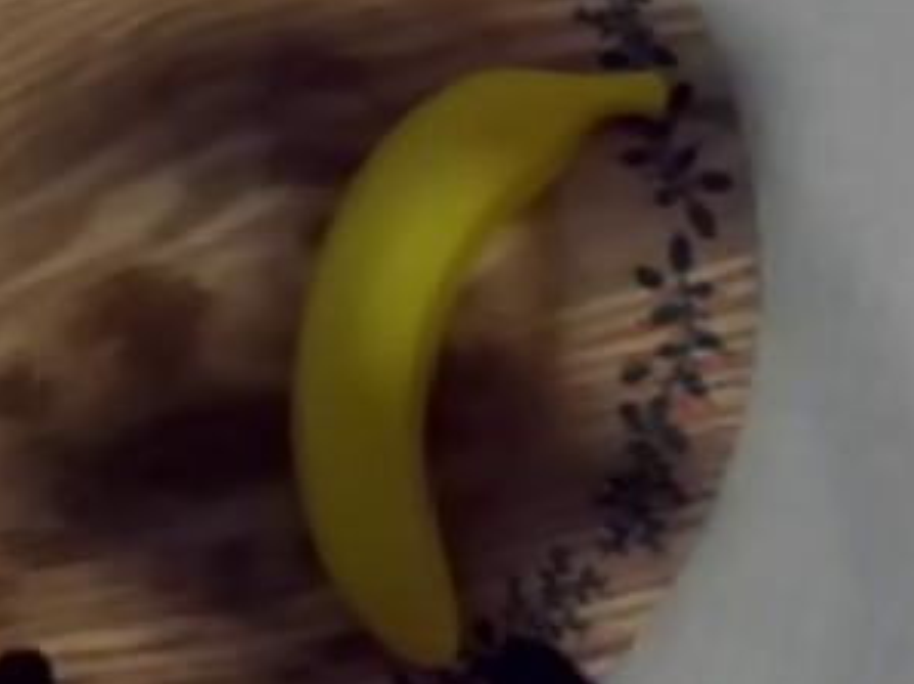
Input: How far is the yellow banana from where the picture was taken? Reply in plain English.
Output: I'd estimate 25.6 centimetres.
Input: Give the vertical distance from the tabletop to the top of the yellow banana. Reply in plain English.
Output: Its top is 3.9 centimetres up.
